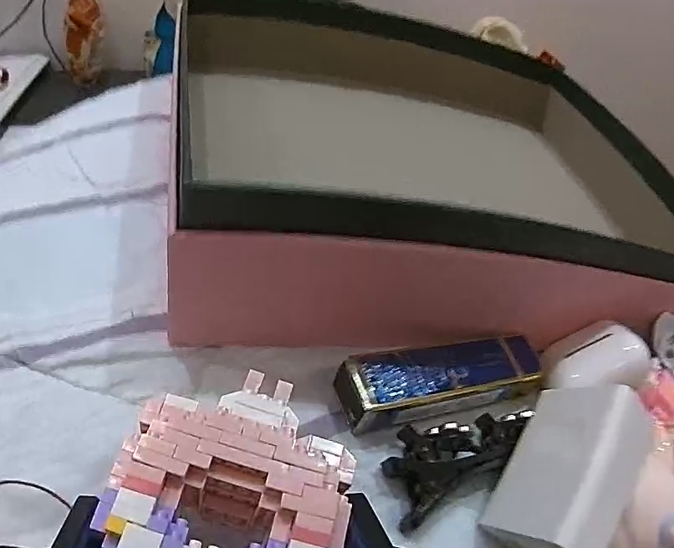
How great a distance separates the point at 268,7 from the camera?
301mm

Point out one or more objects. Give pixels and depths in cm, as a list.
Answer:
- brick donut (225, 519): 10.5 cm
- white charger (568, 494): 11.6 cm
- pink box (396, 294): 16.0 cm

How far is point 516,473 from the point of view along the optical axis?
139 millimetres

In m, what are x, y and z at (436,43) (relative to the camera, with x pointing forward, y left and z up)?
(0.340, -0.077, 0.165)

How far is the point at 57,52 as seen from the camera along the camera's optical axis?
957mm

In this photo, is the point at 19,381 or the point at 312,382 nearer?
the point at 19,381

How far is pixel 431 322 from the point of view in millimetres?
172

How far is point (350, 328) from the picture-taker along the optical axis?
16.6 cm

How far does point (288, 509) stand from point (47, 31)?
3.867ft

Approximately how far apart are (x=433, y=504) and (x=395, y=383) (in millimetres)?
38

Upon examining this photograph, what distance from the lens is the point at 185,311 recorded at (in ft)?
0.481

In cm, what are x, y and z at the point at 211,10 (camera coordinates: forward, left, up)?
(29.1, 6.8, 17.0)

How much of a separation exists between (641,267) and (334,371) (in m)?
0.128

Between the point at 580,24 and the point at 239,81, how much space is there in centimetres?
116.5

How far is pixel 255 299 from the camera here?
149mm

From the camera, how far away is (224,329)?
0.155m

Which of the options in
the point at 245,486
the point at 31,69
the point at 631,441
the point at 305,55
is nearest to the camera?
the point at 245,486

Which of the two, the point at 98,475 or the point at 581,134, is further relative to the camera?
the point at 581,134
